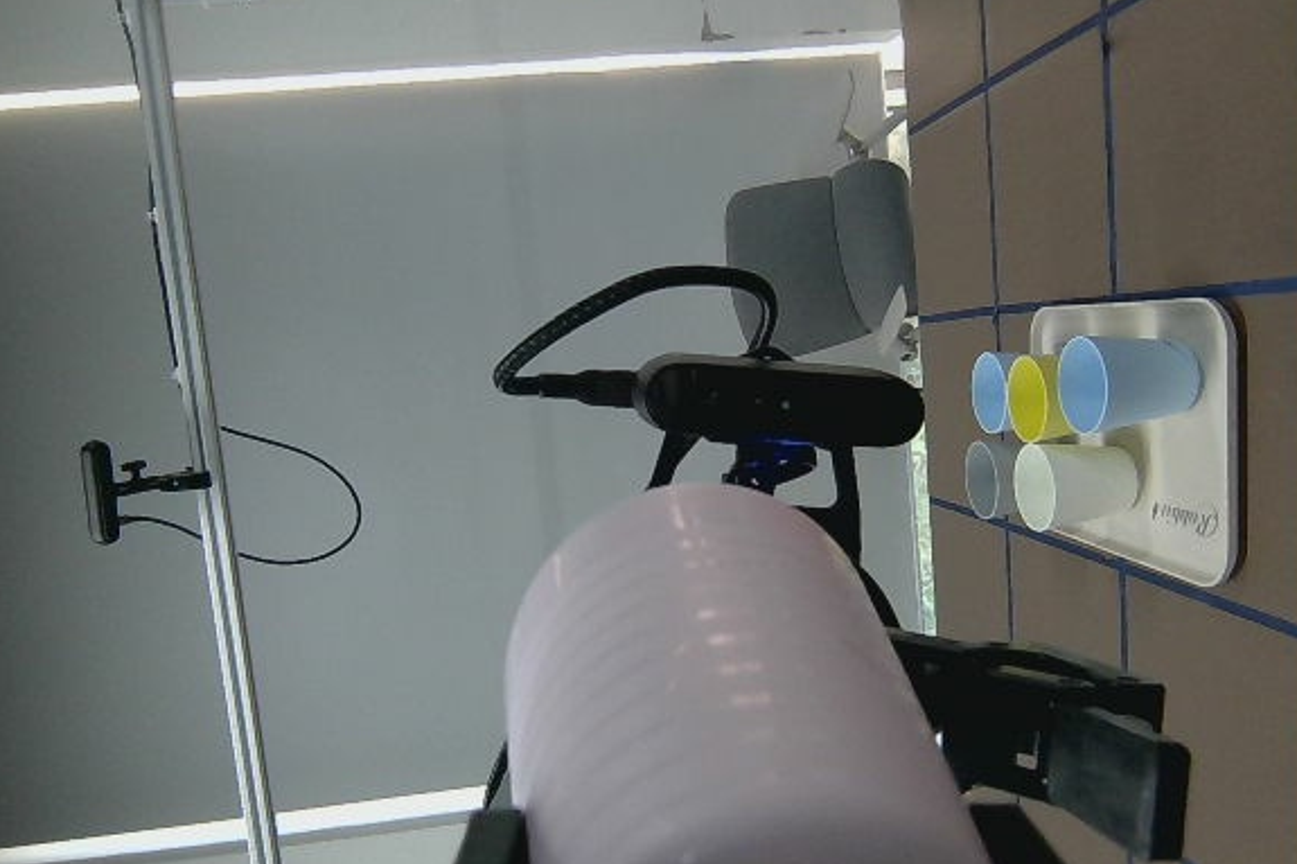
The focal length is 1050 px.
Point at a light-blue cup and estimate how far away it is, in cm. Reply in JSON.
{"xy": [1113, 382], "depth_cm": 78.2}
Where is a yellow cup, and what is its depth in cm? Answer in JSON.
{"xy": [1034, 404], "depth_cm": 90.8}
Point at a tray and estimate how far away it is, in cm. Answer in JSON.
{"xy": [1178, 533], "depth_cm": 85.0}
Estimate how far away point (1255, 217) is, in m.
0.72
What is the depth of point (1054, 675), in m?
0.27
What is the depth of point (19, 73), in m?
2.17
